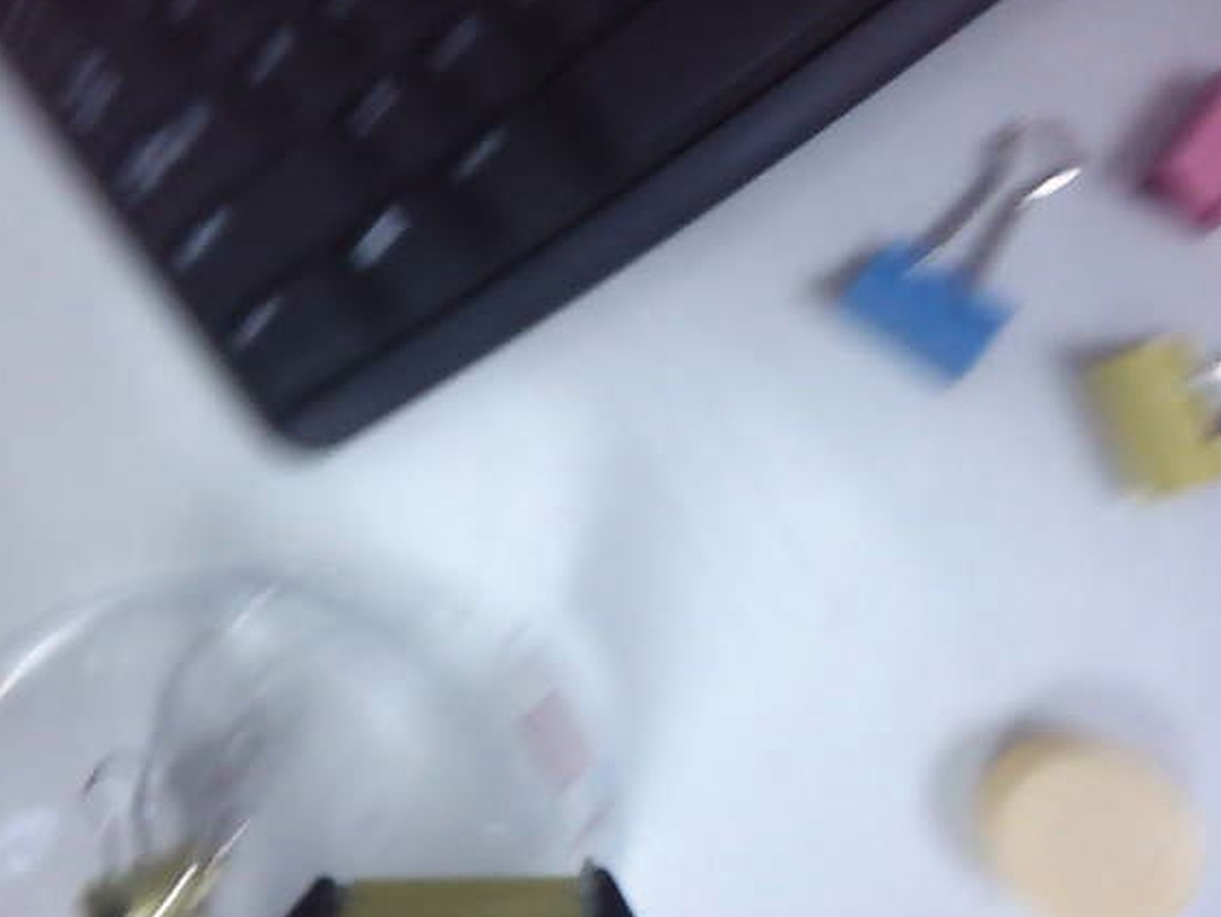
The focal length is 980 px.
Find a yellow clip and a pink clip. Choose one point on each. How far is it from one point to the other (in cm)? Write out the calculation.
Yellow clip: pixel (1165, 435), depth: about 17.2 cm
Pink clip: pixel (1193, 174), depth: about 17.1 cm
Difference in the image plane: about 4.5 cm
Depth difference = 17.2 - 17.1 = 0.1 cm
Straight-line distance = sqrt(difference in the image plane^2 + depth difference^2) = sqrt(4.5^2 + 0.1^2) = 4.5 cm
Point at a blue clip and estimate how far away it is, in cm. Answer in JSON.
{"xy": [928, 305], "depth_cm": 17.8}
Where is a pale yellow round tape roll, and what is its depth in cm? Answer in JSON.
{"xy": [1089, 831], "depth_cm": 16.6}
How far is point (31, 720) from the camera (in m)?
0.21
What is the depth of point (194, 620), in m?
0.21
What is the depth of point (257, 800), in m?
0.20
